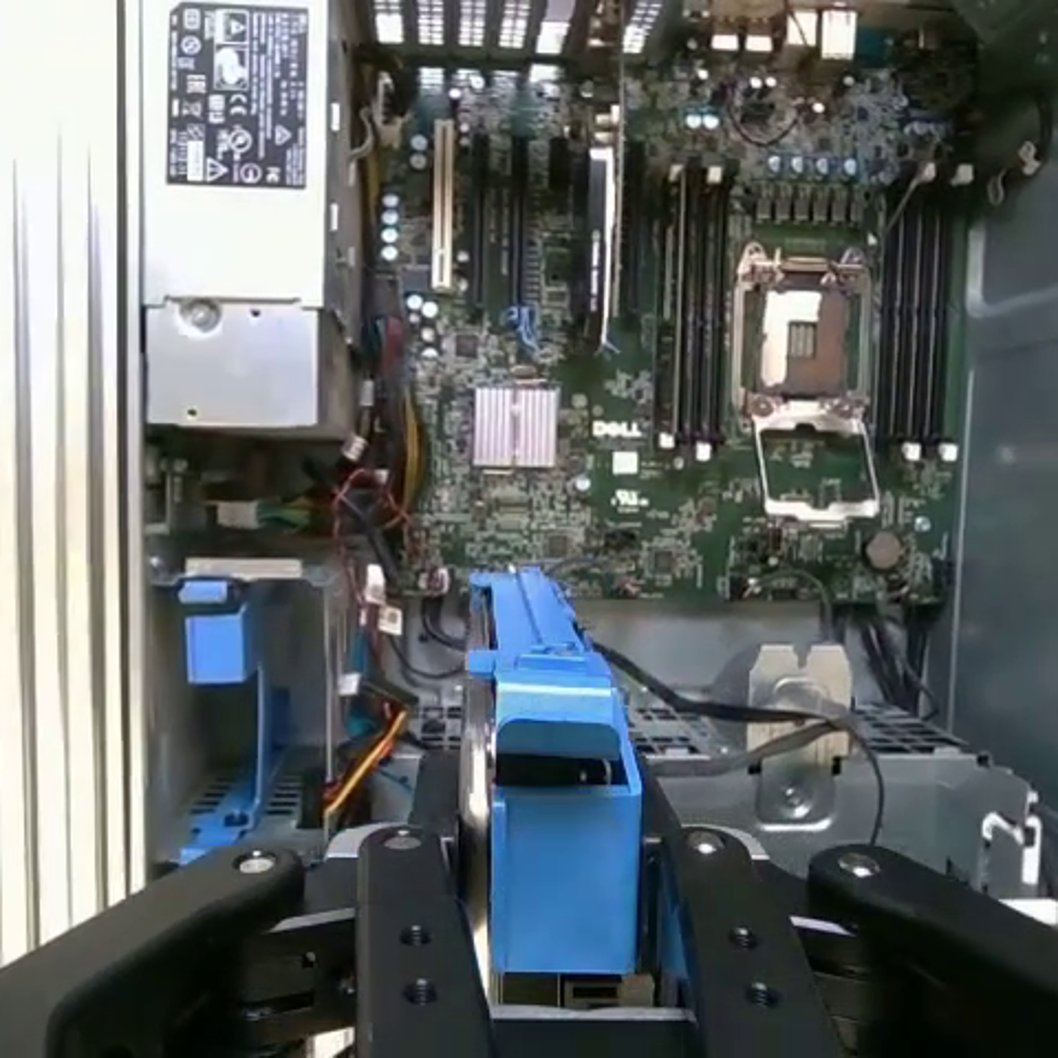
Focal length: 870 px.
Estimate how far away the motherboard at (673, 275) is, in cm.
46.6
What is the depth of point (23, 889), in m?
0.503
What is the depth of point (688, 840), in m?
0.119
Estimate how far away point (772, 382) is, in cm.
47.3
